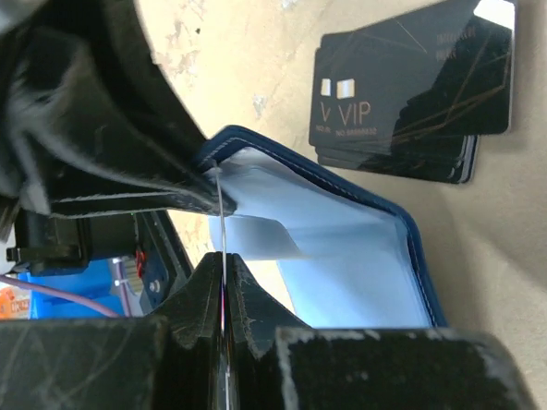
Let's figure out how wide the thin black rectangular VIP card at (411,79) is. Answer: around 53 mm
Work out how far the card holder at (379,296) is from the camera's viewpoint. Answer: around 196 mm
